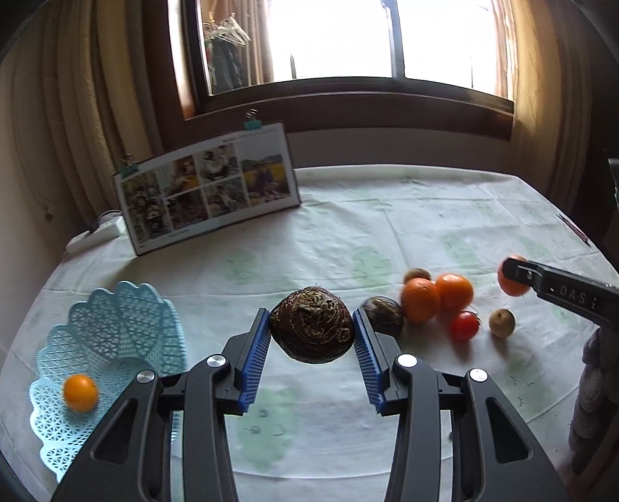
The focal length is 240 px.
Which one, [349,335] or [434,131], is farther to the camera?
[434,131]

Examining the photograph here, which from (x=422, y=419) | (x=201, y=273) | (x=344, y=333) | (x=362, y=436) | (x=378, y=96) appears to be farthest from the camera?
(x=378, y=96)

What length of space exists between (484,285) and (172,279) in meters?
0.382

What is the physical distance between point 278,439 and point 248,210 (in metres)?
0.322

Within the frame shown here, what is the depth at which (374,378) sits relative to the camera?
7.3cm

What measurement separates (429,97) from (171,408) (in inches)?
34.30

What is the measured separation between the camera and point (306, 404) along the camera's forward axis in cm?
15.5

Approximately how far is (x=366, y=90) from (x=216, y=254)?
735mm

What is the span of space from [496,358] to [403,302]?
0.109 meters

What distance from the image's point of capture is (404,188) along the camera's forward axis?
1.369 feet

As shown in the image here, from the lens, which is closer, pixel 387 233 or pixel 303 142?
pixel 387 233

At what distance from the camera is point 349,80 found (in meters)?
0.679

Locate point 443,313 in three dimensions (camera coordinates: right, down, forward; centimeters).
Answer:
(12.9, 5.9, 20.4)

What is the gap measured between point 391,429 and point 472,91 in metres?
1.070

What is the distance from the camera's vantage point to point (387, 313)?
0.189 m

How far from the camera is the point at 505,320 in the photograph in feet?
0.528

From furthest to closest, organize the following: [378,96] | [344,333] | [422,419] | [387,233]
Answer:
[378,96] > [387,233] > [344,333] > [422,419]

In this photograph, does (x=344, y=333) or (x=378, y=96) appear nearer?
(x=344, y=333)

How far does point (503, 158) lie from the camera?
656mm

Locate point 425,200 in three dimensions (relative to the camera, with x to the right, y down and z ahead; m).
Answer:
(0.197, -0.086, 0.377)

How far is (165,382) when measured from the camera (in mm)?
67

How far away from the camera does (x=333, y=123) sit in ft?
2.191

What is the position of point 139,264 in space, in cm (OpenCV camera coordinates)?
(-27.0, 2.0, 31.9)
